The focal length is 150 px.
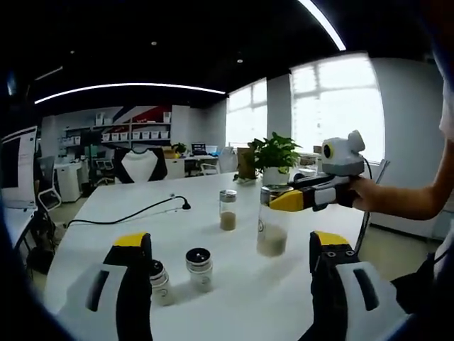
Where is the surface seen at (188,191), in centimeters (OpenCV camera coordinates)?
(-25.0, 13.4, 83.2)

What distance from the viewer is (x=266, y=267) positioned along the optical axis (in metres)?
0.281

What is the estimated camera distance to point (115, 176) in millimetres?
900

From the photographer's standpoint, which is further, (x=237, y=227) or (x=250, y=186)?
(x=250, y=186)

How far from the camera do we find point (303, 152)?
2440 millimetres

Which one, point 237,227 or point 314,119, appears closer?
point 237,227

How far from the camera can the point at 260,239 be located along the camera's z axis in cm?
22.1

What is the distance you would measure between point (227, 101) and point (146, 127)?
110.45 inches

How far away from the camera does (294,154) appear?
96.7 centimetres

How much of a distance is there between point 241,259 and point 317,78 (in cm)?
286.3

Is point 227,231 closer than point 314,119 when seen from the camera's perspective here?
Yes

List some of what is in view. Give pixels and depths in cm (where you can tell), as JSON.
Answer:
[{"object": "seasoning bottle", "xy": [272, 222], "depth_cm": 20.7}, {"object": "black cable", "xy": [137, 212]}, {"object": "taller glass jar", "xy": [227, 210]}, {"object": "white bench", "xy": [234, 281], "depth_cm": 24.1}, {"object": "potted plant", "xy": [270, 157], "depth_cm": 97.5}]

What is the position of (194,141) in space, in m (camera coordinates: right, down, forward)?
(-1.350, -1.027, 5.304)

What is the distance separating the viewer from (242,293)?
0.210 meters

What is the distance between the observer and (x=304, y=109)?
2322 mm

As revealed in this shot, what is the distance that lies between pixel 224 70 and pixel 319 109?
2421 mm

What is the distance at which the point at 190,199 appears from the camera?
2.350ft

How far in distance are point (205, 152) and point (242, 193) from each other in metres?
2.804
